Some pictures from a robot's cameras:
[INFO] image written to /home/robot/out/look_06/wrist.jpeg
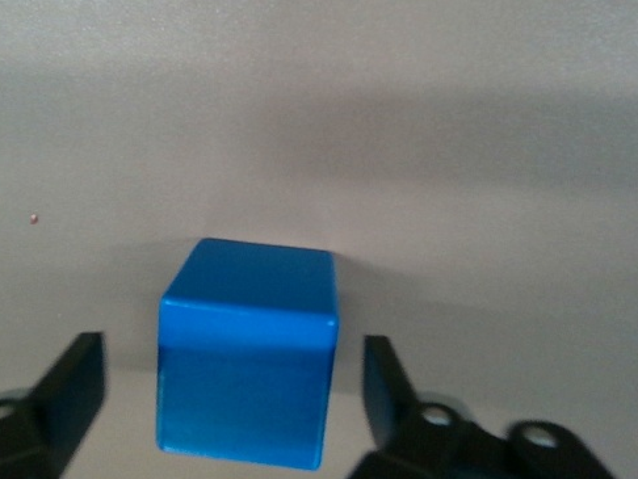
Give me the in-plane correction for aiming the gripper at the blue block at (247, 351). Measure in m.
0.004 m right, 0.015 m up.
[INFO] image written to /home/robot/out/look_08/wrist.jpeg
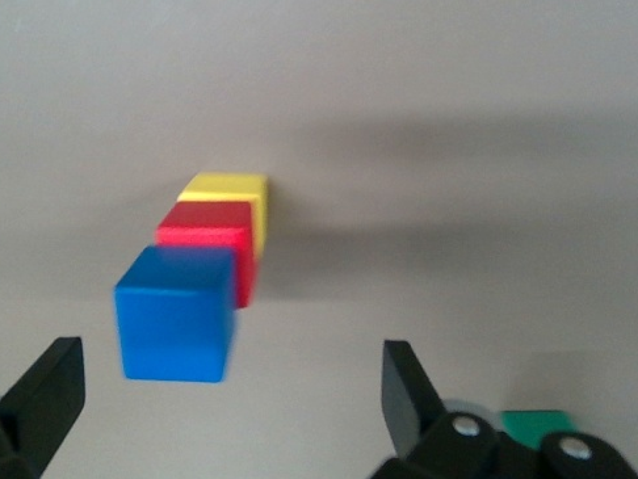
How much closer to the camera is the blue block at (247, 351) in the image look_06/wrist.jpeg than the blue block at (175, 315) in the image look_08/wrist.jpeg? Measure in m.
0.083 m.
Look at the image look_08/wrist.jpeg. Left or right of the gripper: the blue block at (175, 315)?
Left.
